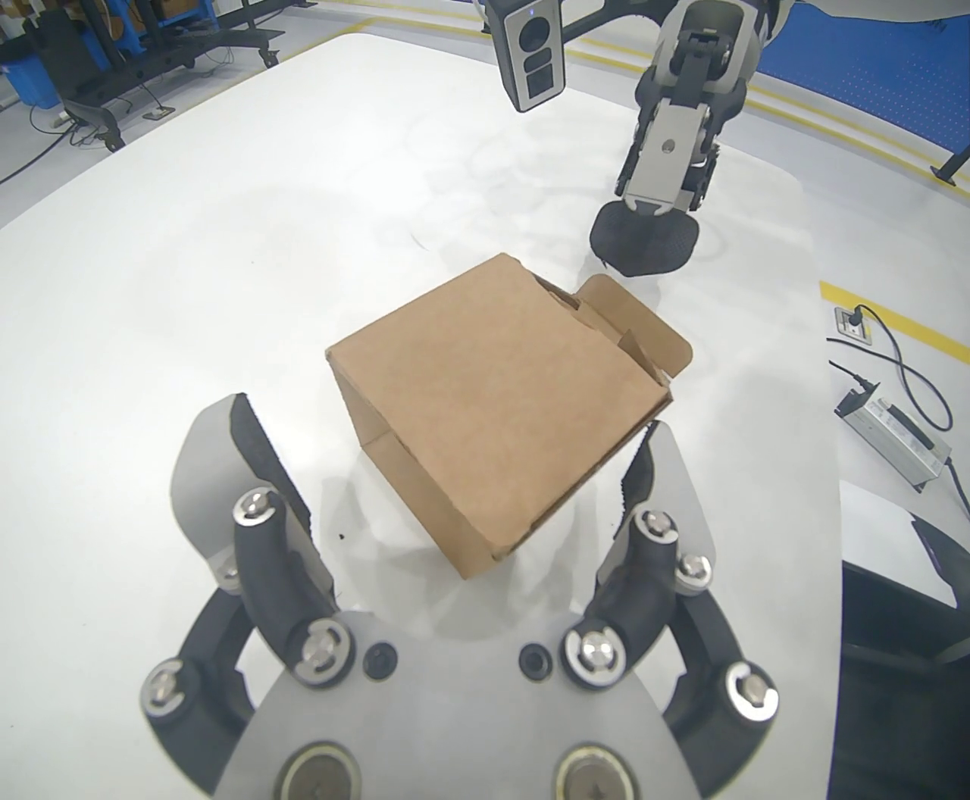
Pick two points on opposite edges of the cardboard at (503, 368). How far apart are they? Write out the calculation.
Physical size: about 7.8 cm
Edge pixels: (440, 286), (588, 477)
Size in pixels = sqrt((588 - 440)^2 + (477 - 286)^2) = 242 px
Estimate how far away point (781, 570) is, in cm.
17.2
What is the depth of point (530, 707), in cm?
5.3
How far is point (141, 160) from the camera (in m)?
0.287
